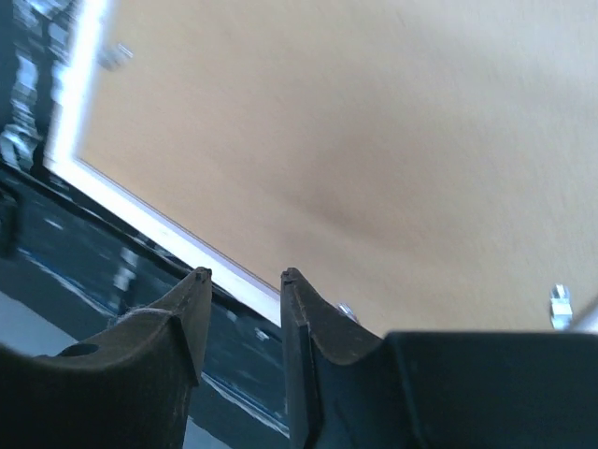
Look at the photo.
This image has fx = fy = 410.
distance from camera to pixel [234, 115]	22.9 centimetres
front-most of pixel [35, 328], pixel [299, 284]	pixel [299, 284]
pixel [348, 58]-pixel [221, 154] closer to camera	pixel [348, 58]
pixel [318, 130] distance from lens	21.7 centimetres
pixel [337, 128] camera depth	21.5 centimetres
